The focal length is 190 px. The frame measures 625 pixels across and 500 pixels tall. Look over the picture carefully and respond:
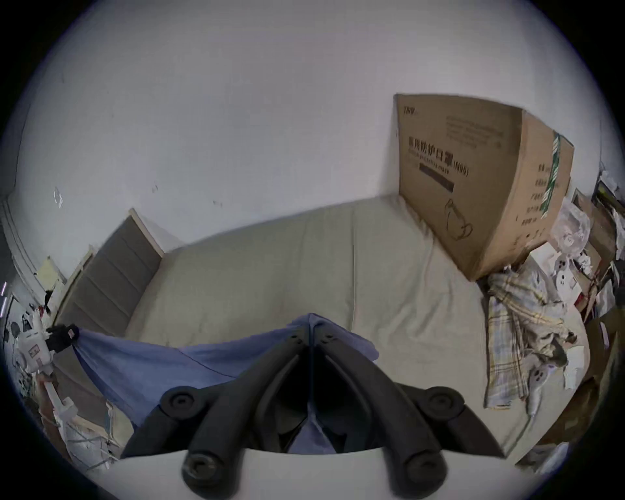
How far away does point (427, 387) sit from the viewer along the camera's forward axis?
28.0 centimetres

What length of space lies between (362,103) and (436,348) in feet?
2.93

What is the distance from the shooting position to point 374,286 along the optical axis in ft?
1.69

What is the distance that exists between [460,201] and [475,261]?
0.19 meters

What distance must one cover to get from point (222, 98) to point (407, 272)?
3.141 feet

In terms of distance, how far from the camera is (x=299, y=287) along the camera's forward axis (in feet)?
1.86

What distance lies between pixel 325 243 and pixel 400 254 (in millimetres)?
276

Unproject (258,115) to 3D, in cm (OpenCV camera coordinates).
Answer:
(-21.9, -55.2, 60.8)

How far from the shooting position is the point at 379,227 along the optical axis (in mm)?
698

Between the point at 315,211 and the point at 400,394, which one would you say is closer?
the point at 400,394

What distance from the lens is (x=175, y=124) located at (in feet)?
1.80

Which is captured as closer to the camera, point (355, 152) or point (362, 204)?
point (355, 152)

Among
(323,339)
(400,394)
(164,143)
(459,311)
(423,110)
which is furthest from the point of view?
(164,143)

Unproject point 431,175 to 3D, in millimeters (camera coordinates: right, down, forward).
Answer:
(436, -275, 552)

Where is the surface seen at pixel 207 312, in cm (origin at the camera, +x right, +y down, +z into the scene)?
(-36.5, 21.9, 55.7)

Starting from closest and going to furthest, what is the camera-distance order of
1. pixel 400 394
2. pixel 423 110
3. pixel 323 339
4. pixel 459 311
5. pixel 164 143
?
1. pixel 400 394
2. pixel 323 339
3. pixel 459 311
4. pixel 423 110
5. pixel 164 143

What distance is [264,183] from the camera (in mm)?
815

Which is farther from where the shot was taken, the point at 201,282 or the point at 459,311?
the point at 201,282

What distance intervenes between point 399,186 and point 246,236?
81.5 cm

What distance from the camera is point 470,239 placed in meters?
0.41

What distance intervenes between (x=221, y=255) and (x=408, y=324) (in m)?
0.78

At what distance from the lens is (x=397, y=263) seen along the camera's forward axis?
55.3cm

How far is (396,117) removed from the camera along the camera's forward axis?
2.086ft
